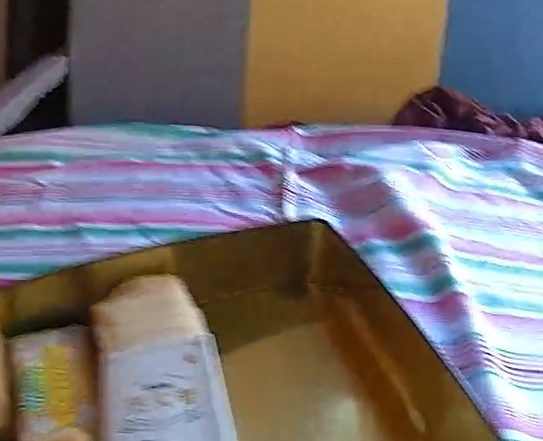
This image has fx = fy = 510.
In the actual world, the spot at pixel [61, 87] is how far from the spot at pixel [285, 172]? 0.744 meters
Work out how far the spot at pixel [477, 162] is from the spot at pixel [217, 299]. 0.366 meters
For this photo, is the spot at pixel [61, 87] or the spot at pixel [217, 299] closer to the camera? the spot at pixel [217, 299]
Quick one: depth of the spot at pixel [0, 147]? 0.518 meters
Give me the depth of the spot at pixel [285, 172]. 0.460 meters
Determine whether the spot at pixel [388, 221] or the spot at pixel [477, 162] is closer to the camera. the spot at pixel [388, 221]
